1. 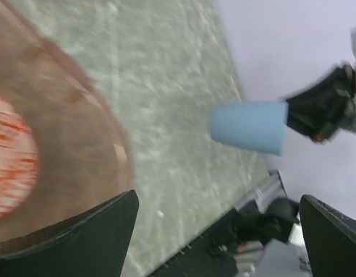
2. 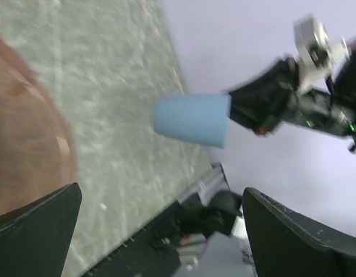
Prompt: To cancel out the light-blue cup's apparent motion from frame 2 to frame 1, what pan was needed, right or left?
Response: Right.

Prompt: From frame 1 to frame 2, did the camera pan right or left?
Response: Right.

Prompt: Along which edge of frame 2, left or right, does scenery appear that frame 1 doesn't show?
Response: Right.

